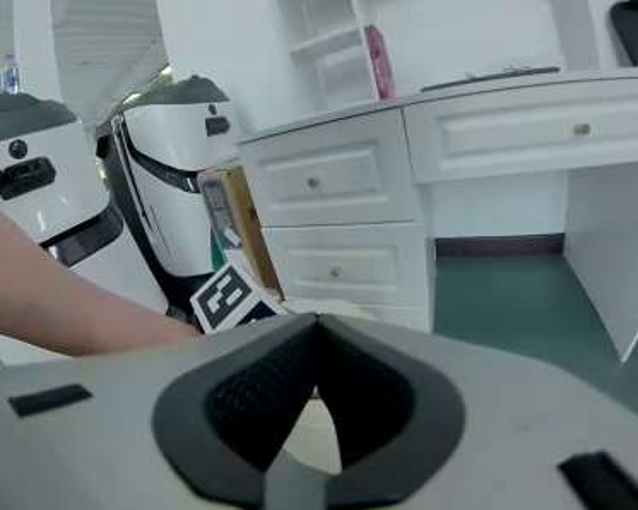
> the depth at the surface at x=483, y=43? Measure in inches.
Maybe 26.5 inches.
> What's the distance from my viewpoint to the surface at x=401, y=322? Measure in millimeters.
Around 680 millimeters.
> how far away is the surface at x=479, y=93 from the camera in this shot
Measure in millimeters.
That's 331 millimeters.
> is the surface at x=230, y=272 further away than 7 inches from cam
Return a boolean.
true
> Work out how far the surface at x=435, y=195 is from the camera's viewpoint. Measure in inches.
I'd say 44.9 inches.
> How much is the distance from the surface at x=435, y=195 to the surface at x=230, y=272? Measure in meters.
Straight line: 1.126 meters.
